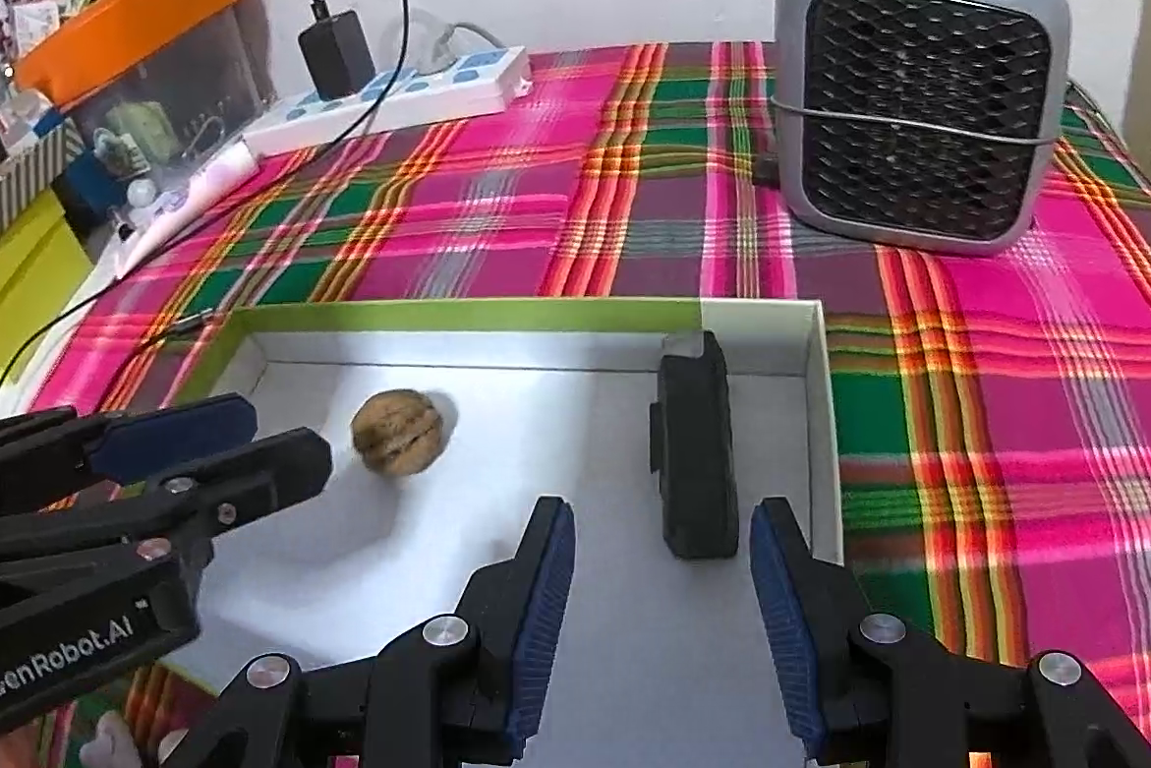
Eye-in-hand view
Measured end to end, the black block seen at [698, 461] is approximately 2.4 inches.
In the depth comparison of the heater seen at [922, 88] and the plaid cloth seen at [1104, 491], the closer one is the plaid cloth.
The black block seen at [698, 461] appears at a camera distance of 6.2 inches.
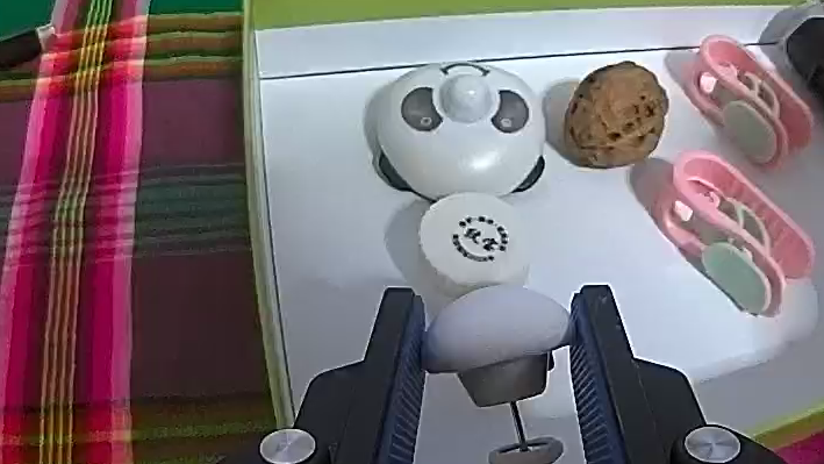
In the depth comparison of the small mushroom-shaped knob seen at [496, 334] and the walnut seen at [615, 113], the closer one is the small mushroom-shaped knob.
The white round cap seen at [479, 238] appears at a camera distance of 6.4 inches.
